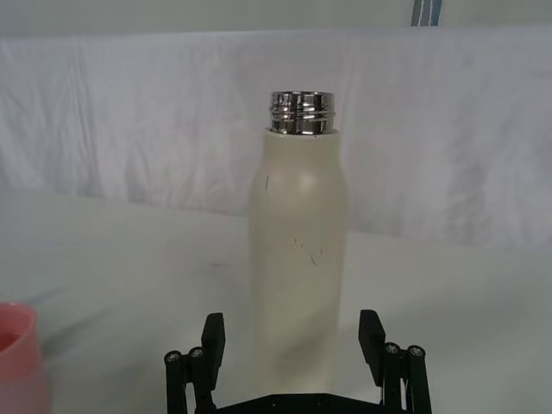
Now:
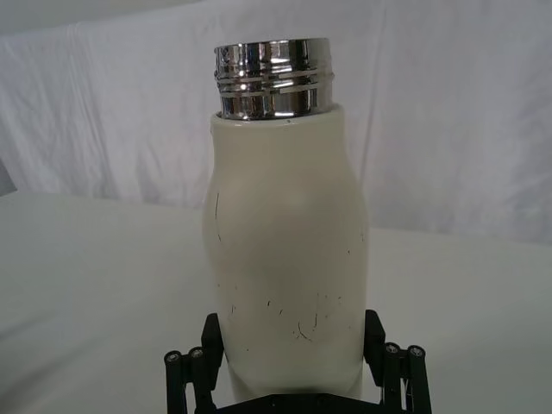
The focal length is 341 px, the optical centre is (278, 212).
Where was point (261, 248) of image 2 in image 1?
[296, 202]
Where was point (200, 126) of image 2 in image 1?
[191, 136]
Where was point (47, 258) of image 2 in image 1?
[49, 245]
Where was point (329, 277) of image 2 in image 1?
[329, 222]
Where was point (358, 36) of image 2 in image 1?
[332, 74]
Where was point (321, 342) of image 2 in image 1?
[322, 262]
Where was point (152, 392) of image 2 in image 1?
[169, 341]
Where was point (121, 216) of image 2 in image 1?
[112, 213]
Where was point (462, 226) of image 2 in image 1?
[409, 231]
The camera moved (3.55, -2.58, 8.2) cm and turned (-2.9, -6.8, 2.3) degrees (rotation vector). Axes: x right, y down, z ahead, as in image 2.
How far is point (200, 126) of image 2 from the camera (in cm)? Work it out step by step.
In image 1: (191, 136)
Lens distortion: small
Without the rotation = (191, 136) rotated by (2.9, 6.8, -2.3) degrees = (229, 122)
Parallax in x = 229 - 200 = 29 px
Pixels from centre = 229 - 278 = -49 px
Depth = (focal length · move right - pixels from centre · move ahead) / parallax = (341 · 3.55 - (-49) · 8.2) / 29 = (1210.55 - (-401.8)) / 29 = 1612.35 / 29 = 55.6 cm
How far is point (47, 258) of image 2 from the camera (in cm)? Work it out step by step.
In image 1: (49, 245)
Lens distortion: small
Without the rotation = (49, 245) rotated by (2.9, 6.8, -2.3) degrees = (105, 234)
Parallax in x = 105 - 47 = 58 px
Pixels from centre = 105 - 278 = -173 px
Depth = (focal length · move right - pixels from centre · move ahead) / parallax = (341 · 3.55 - (-173) · 8.2) / 58 = (1210.55 - (-1418.6)) / 58 = 2629.15 / 58 = 45.3 cm
